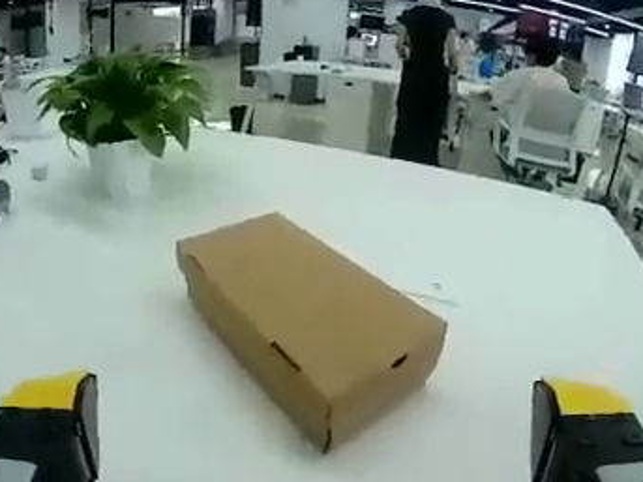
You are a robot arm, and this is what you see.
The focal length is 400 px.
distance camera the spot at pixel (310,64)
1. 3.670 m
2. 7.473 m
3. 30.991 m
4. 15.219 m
1. 3.670 m
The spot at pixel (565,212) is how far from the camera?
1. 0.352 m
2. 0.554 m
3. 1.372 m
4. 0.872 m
4. 0.872 m
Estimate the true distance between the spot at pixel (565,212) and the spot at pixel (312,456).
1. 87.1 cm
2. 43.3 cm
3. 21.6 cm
1. 87.1 cm
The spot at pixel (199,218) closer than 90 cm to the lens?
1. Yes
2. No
1. Yes
